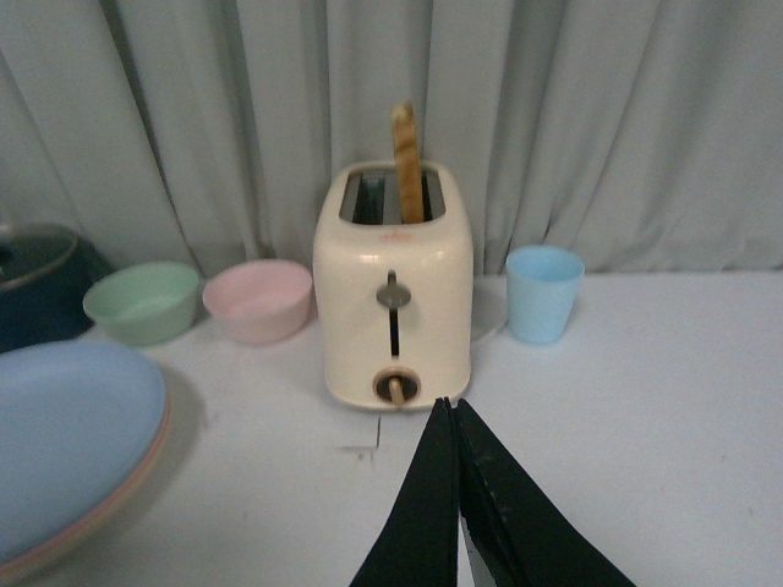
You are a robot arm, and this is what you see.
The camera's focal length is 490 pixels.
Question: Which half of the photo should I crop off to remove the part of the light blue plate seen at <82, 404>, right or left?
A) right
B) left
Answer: B

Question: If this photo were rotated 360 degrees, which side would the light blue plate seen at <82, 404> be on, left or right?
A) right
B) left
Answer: B

